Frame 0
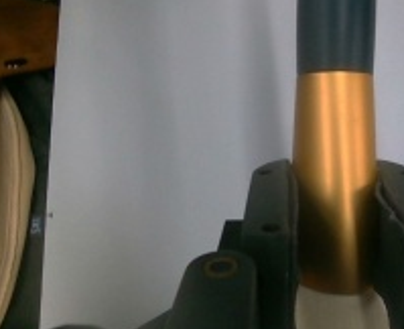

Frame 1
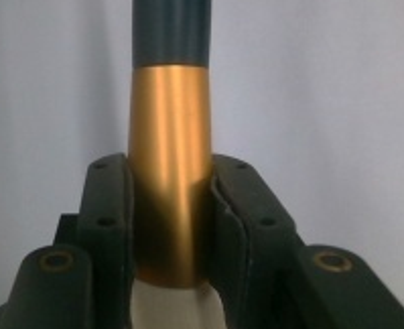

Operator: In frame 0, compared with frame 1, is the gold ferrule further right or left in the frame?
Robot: Right.
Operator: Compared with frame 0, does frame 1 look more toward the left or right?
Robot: Right.
